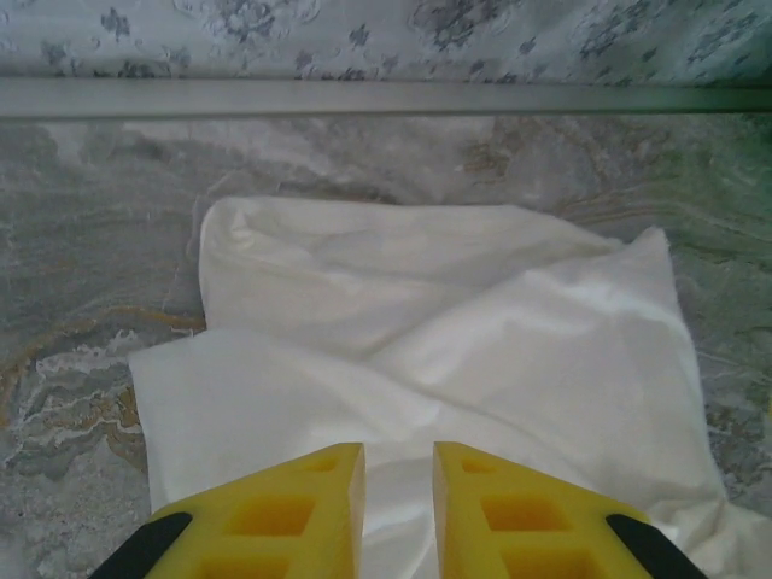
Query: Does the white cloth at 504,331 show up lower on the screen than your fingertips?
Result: No.
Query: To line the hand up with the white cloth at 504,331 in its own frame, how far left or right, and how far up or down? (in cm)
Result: Move the gripper 5.0cm to the right and 4.0cm down.
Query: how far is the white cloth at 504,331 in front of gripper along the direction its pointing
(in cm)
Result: About 12.2cm.
